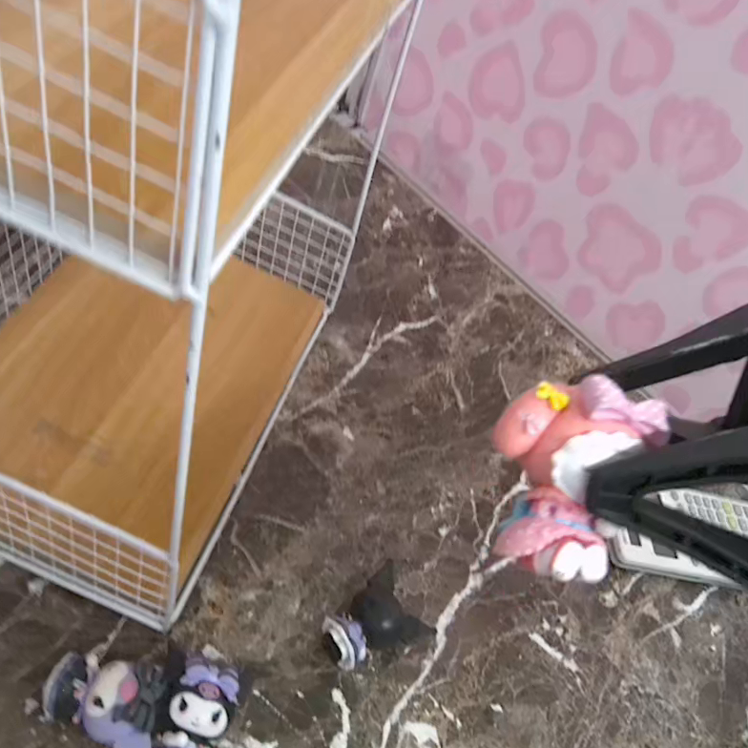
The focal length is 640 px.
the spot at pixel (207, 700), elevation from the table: 3.1 centimetres
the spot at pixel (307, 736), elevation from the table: 0.0 centimetres
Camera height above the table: 37.7 centimetres
